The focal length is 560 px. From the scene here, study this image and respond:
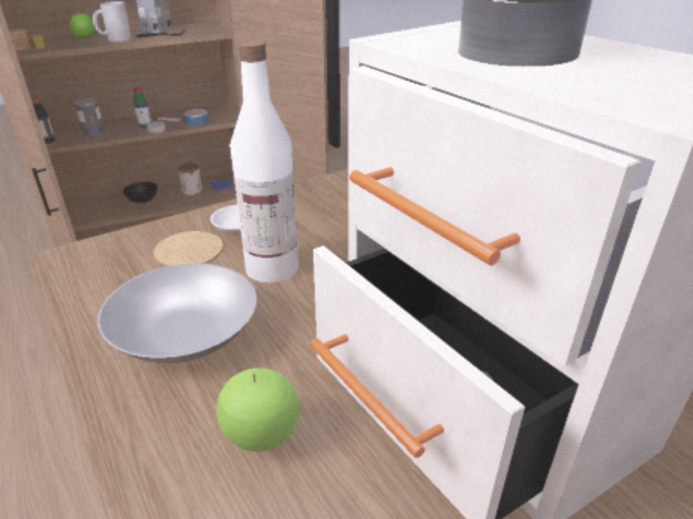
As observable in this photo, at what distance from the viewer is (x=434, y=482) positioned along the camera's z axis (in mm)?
480

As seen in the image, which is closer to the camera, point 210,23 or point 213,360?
point 213,360

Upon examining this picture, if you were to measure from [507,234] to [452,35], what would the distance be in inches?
8.27

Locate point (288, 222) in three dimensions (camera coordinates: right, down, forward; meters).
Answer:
(-0.077, -0.048, 0.742)

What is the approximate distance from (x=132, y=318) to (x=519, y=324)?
18.84 inches

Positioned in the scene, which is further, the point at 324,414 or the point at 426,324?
the point at 426,324

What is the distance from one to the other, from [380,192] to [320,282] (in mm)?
148

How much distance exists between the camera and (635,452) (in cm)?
48.9

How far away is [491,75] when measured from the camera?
39.0cm

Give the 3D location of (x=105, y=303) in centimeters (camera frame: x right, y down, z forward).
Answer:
(-29.0, 5.3, 65.8)

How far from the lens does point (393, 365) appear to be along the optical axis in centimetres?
47.9

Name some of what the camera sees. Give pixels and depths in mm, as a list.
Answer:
- bottle (263,176): 691 mm
- bowl (177,312): 708 mm
- coaster (188,248): 845 mm

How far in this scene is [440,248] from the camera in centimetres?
45.1

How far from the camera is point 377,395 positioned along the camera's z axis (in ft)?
1.713

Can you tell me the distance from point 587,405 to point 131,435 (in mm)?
418

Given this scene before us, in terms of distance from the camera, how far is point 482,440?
0.403 metres

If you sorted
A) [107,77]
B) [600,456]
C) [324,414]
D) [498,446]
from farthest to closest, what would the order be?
1. [107,77]
2. [324,414]
3. [600,456]
4. [498,446]

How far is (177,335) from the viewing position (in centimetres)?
67.0
